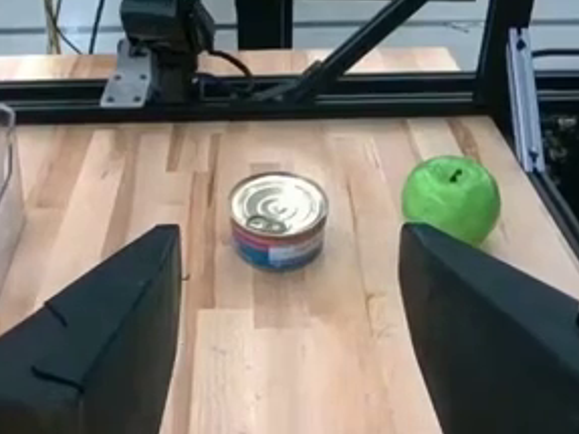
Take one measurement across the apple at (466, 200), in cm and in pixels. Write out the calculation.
Real size ≈ 7.6 cm
Opposite edges: (408, 179), (499, 212)
Size in the image = √((499 − 408)² + (212 − 179)²) = 97 px
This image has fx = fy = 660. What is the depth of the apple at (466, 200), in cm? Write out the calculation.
Depth = focal length × real size ÷ size in the image = 660 × 7.6 ÷ 97 = 51.7 cm
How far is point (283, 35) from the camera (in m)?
1.121
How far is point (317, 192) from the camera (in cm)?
56.4
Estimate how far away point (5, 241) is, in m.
0.558
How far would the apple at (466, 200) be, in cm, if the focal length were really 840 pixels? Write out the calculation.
Depth = focal length × real size ÷ size in the image = 840 × 7.6 ÷ 97 = 65.8 cm
